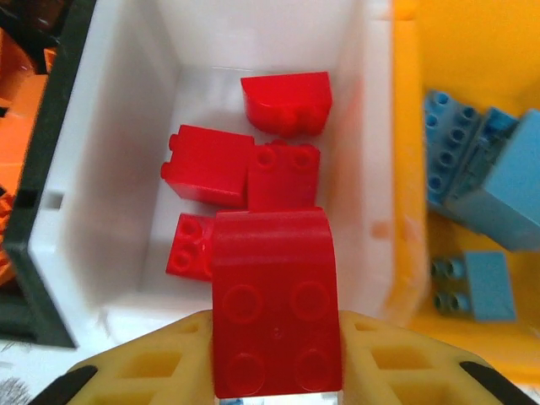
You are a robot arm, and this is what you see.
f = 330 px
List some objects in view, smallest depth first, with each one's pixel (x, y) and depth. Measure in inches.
black plastic bin: [28, 313]; 5.3 in
white plastic bin: [105, 225]; 5.3 in
blue toy brick: [503, 205]; 5.4 in
blue toy brick: [477, 285]; 5.9 in
orange toy brick: [16, 127]; 6.0 in
orange toy brick: [6, 200]; 6.6 in
orange toy brick: [50, 54]; 6.9 in
blue toy brick: [496, 126]; 7.0 in
yellow plastic bin: [485, 54]; 7.0 in
blue toy brick: [450, 125]; 7.1 in

